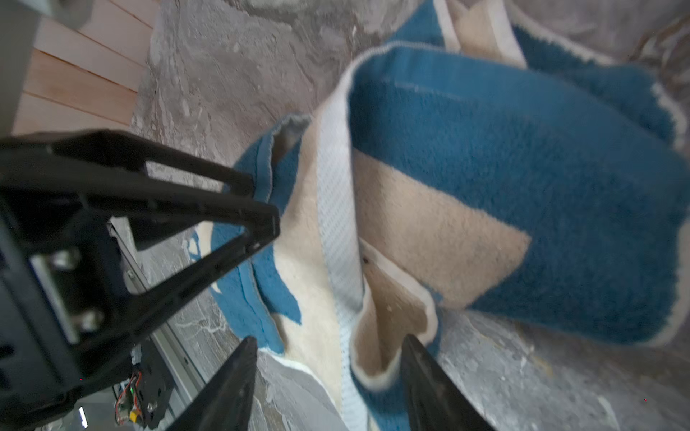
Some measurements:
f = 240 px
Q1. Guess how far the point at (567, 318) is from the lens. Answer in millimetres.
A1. 93 mm

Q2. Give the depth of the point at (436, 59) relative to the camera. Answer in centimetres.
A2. 10.4 cm

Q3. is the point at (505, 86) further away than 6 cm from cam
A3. Yes

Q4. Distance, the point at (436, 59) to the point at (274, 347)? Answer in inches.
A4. 7.9 in

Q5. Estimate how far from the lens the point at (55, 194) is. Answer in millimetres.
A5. 62 mm

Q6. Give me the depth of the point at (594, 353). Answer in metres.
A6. 0.110 m

